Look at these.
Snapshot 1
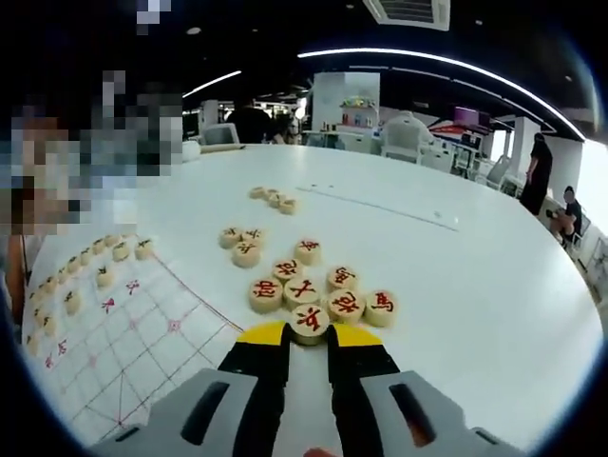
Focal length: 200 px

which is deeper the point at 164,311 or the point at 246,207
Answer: The point at 246,207.
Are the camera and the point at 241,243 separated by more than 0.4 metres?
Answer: No.
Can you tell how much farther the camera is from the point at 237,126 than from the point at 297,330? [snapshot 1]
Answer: 1.405 metres.
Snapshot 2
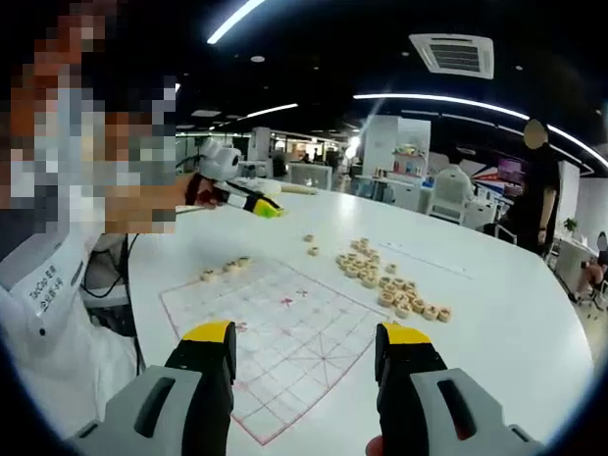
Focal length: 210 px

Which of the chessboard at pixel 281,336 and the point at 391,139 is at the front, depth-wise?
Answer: The chessboard at pixel 281,336.
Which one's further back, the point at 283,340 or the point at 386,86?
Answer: The point at 386,86.
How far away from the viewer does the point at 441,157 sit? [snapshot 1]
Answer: 2.172 metres.
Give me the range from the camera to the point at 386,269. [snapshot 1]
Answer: 0.179 metres.
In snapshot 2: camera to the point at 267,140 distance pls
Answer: 5.109 metres.
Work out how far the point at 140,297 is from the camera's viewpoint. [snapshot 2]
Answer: 0.253 metres.
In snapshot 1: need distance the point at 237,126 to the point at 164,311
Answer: 1.768 metres.
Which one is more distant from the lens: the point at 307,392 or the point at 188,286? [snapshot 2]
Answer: The point at 188,286.
